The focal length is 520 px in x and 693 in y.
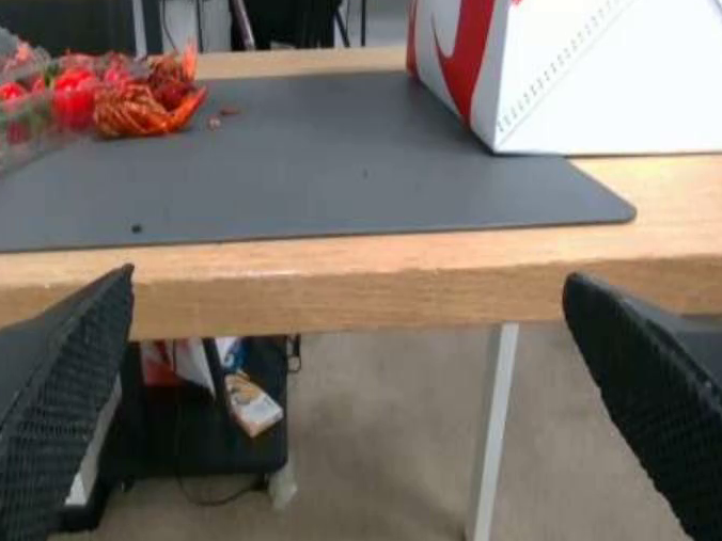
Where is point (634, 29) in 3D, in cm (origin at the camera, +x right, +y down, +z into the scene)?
(15.7, -10.5, 31.7)

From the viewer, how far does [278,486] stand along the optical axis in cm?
116.7

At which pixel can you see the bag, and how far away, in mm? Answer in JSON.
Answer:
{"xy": [622, 15], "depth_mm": 314}

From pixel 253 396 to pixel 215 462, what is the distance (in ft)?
0.525

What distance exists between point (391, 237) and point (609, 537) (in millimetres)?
1131

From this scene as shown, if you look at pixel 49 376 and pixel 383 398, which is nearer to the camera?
pixel 49 376

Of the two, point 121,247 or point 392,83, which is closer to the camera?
point 121,247

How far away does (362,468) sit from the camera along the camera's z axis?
1.269 meters

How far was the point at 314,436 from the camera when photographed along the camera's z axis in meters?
1.344

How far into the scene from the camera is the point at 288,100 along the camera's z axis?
0.474 metres

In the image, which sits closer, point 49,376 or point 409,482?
point 49,376

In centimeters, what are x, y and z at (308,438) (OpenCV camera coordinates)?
(-13.7, 32.3, 133.6)

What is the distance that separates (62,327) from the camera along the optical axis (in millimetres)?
86

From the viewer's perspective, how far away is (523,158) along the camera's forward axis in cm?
32.6

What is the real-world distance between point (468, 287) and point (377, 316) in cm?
3.8

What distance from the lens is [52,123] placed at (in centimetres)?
34.9

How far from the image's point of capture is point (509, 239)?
236 millimetres

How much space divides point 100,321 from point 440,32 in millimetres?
367
